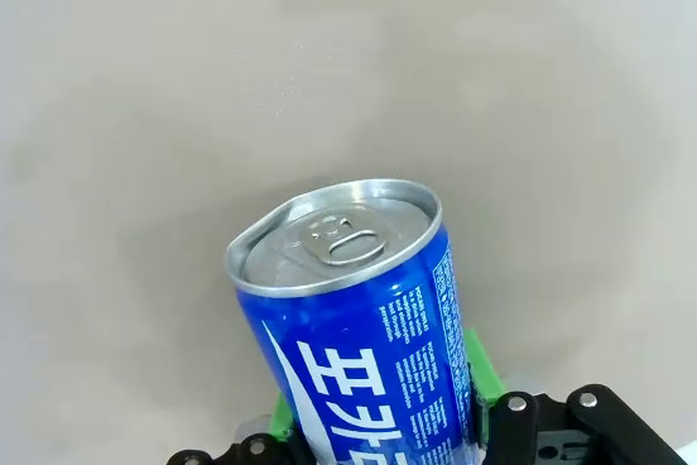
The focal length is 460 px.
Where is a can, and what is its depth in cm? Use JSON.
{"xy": [342, 274], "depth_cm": 8.8}
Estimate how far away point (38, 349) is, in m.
0.163
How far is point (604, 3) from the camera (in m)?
0.110
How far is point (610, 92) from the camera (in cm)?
12.5
